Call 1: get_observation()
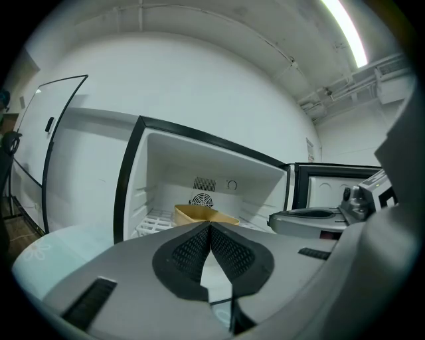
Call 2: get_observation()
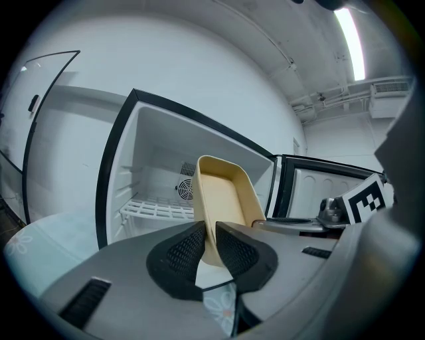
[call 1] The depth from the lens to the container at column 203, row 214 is 29.2 centimetres.
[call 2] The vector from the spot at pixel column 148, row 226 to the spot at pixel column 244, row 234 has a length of 36.4 centimetres.
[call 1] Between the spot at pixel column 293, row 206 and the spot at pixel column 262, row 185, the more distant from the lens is the spot at pixel column 262, row 185.
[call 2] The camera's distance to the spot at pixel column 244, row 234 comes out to 7.3 centimetres.
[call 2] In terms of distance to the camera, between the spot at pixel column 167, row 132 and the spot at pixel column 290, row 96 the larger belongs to the spot at pixel column 290, row 96.
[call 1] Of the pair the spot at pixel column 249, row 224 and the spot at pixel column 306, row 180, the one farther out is the spot at pixel column 249, row 224.
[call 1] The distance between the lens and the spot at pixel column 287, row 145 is 111.3 centimetres.
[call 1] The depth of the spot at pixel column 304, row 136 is 140.6 centimetres.
